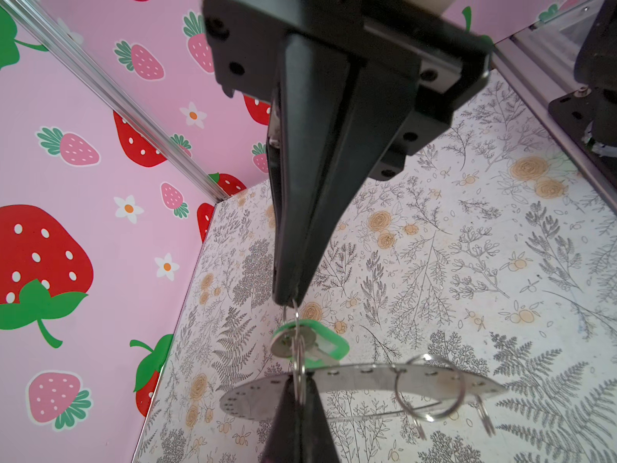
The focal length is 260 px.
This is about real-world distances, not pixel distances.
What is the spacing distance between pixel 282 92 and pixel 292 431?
90 millimetres

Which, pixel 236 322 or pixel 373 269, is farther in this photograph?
pixel 236 322

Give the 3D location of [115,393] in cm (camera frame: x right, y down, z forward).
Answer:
(-35.7, 28.0, 45.5)

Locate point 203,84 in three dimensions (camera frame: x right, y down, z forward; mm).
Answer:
(-237, -308, 591)

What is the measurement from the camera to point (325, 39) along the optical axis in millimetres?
80

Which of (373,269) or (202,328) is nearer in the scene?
(373,269)

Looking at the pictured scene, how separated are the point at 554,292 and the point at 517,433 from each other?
0.446ft

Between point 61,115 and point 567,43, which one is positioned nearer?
point 567,43

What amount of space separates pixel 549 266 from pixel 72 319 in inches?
27.57

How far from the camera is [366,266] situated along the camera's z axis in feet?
1.317

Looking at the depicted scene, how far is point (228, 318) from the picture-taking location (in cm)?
49.2

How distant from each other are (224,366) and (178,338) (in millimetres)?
166

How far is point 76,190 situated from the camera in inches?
19.66

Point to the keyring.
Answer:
(311, 344)

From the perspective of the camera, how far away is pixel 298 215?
86 millimetres

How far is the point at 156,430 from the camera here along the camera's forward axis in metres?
0.431

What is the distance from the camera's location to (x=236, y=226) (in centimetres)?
65.3

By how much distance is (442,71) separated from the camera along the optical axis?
3.80 inches
